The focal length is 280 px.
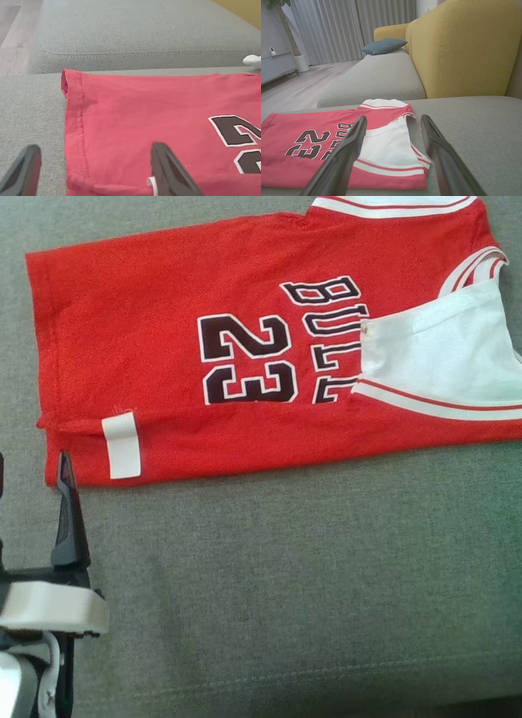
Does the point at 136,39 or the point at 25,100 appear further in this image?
the point at 136,39

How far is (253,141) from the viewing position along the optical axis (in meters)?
0.260

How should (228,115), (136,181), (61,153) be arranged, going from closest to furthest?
1. (136,181)
2. (61,153)
3. (228,115)

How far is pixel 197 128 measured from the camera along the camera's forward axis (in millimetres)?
269

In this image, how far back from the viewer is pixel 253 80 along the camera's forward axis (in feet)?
1.187

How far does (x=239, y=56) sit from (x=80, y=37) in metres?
0.336

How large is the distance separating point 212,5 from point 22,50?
3.141 ft

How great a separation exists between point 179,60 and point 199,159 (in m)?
0.390

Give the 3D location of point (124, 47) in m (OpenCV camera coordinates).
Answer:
(-0.013, -0.101, 0.585)

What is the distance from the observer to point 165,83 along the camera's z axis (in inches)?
13.19

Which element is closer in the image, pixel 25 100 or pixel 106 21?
pixel 25 100

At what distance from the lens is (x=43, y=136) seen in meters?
0.255

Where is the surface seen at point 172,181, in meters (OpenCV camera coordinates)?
(0.013, 0.026, 0.085)

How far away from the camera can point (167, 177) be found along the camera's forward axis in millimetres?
87

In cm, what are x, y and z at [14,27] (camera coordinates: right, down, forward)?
(-72.5, -44.1, 172.3)

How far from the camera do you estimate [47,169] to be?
219mm

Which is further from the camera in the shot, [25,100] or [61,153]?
[25,100]

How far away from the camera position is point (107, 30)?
61.8cm

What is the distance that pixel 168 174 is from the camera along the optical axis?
3.49 inches

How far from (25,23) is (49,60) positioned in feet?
4.676

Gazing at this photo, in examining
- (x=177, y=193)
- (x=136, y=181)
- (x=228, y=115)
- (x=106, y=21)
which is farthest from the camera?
(x=106, y=21)

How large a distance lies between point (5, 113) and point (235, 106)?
0.247 meters

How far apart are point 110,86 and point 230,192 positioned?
15.8cm
